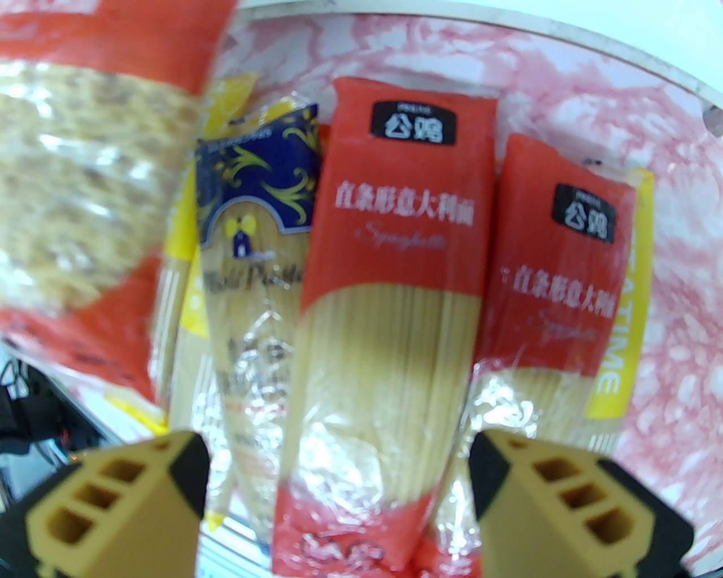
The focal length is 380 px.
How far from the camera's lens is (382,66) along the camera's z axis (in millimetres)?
247

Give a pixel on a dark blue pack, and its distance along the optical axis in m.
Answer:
(254, 186), 0.189 m

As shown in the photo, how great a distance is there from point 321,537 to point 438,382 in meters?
0.101

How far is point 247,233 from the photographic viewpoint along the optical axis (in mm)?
189

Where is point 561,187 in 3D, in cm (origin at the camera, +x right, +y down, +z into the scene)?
(10.3, -4.0, 14.8)

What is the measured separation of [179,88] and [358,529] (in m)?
0.212

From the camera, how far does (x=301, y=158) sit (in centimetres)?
18.8

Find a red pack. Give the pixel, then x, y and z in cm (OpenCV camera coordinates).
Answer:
(395, 253), at (2.4, -0.8, 15.9)

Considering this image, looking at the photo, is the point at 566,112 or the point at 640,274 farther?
the point at 566,112

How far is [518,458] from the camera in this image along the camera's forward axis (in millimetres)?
69

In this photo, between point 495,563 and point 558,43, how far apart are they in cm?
31.0

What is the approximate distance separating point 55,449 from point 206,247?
467 mm

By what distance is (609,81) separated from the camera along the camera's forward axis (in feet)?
0.622

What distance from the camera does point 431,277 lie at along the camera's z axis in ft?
0.513

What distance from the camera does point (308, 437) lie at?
0.538ft

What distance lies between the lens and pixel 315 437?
163 millimetres

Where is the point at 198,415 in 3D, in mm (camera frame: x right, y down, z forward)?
(-96, 98, 234)

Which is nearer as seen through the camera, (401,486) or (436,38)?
(401,486)

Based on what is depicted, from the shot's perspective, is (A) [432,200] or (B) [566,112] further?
(B) [566,112]
